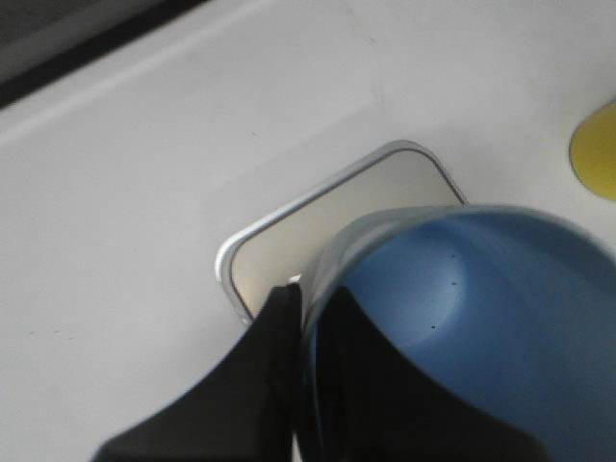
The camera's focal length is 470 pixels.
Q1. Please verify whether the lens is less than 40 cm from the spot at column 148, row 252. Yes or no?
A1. Yes.

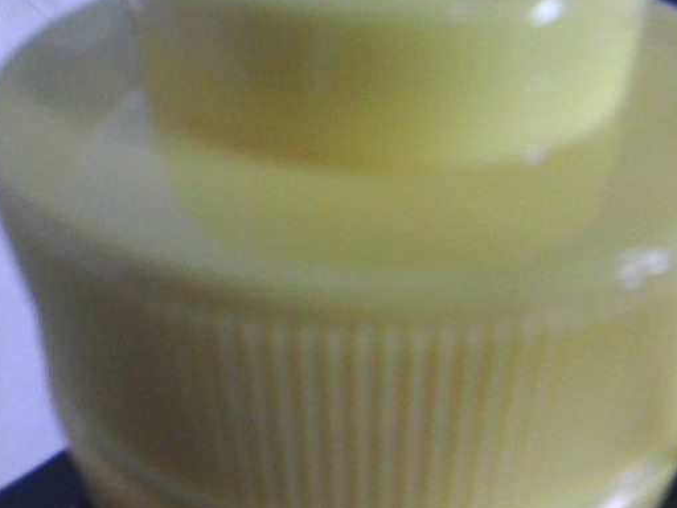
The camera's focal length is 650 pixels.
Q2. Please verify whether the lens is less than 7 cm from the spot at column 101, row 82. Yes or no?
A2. No.

